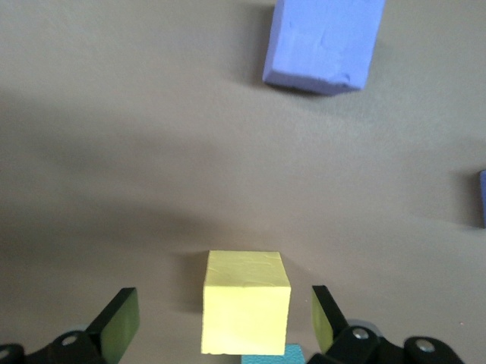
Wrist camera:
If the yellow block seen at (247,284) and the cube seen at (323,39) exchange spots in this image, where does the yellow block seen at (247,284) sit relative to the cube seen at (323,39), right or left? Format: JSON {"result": "right"}
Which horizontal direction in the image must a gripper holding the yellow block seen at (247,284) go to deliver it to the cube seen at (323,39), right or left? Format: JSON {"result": "right"}
